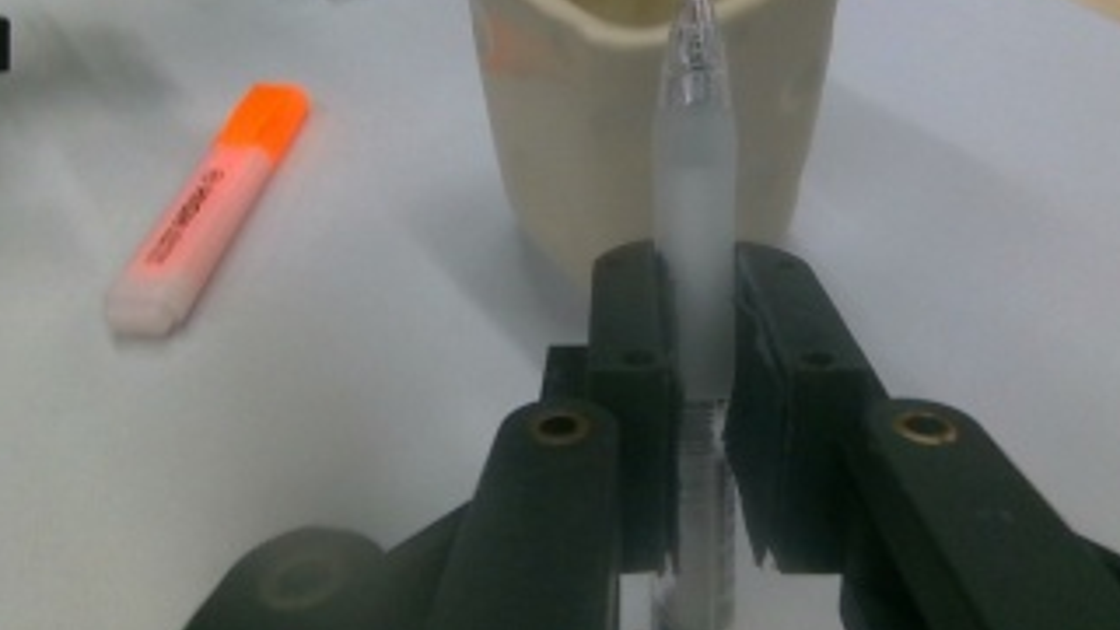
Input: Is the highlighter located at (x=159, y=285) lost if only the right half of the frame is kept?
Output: Yes
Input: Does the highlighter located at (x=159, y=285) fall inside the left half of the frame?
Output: Yes
